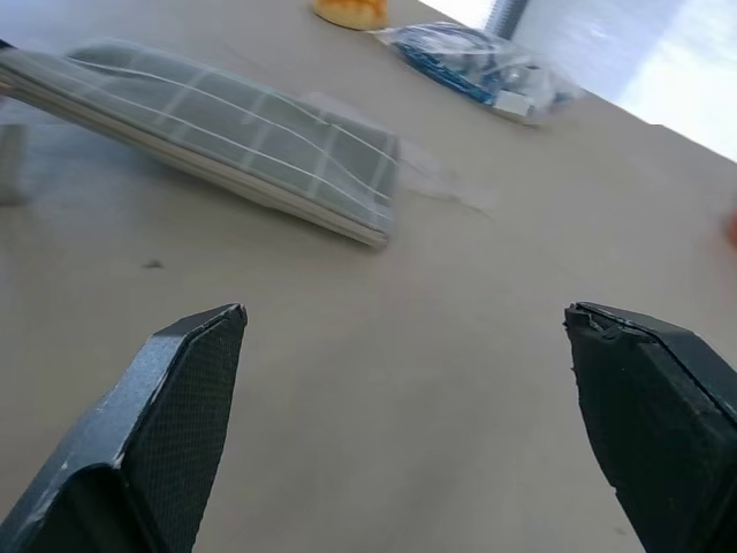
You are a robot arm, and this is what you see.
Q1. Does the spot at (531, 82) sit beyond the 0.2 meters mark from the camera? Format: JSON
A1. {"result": true}

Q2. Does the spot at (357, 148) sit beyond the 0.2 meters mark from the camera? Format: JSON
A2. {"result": true}

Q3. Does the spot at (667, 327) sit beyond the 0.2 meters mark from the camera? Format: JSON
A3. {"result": false}

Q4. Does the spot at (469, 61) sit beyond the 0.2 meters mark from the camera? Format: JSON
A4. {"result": true}

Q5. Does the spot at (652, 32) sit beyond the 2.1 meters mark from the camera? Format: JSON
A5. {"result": false}

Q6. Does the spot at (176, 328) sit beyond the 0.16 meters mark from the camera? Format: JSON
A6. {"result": false}

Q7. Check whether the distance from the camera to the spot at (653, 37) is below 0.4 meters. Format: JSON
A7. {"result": false}

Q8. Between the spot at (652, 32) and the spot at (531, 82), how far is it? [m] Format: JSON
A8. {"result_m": 0.553}

